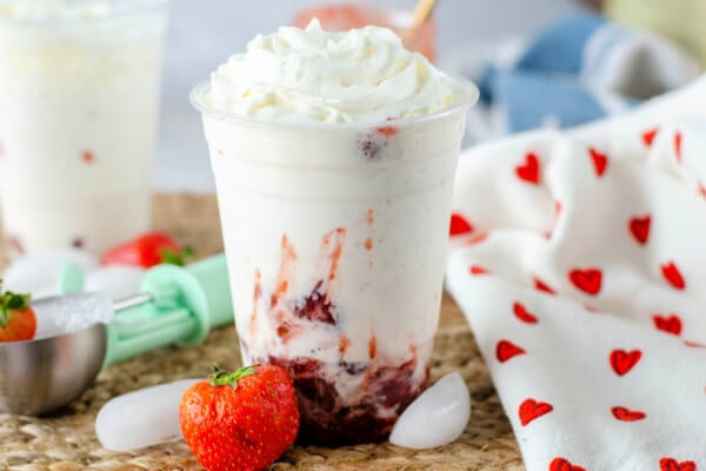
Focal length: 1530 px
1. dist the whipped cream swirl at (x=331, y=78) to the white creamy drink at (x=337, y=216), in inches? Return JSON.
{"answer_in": 1.7}
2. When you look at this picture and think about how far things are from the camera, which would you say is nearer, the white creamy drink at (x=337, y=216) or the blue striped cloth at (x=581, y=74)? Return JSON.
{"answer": "white creamy drink"}
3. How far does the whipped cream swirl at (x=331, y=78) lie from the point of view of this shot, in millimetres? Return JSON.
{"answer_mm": 489}
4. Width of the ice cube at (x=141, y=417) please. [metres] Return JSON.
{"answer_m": 0.020}
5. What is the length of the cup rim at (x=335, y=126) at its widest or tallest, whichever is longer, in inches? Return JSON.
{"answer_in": 3.7}
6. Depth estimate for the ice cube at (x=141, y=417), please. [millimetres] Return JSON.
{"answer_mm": 525}
